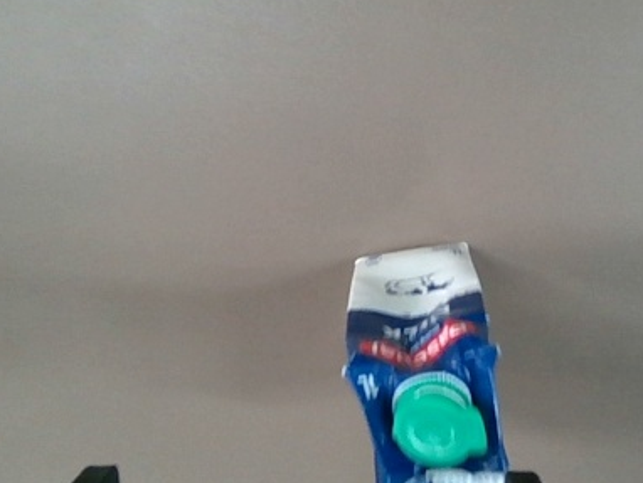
Quick one: how much further out is the spot at pixel column 15, row 416 than the spot at pixel column 404, row 98?
1) 16.0 inches
2) 7.4 inches
3) 3.4 inches
3)
Let me know the depth of the spot at pixel column 494, row 234.
1) 16.3 inches
2) 23.6 inches
1)
Between the spot at pixel column 276, row 15 and the spot at pixel column 160, row 372, which is nearer the lens?
1) the spot at pixel column 276, row 15
2) the spot at pixel column 160, row 372
1)
How much distance separates the camera from the spot at pixel column 154, row 382?
1) 4.5 inches
2) 18.5 inches
3) 9.2 inches
2)
camera to the spot at pixel column 253, row 189 distance pls
1) 17.0 inches
2) 9.3 inches
3) 31.0 inches
1)
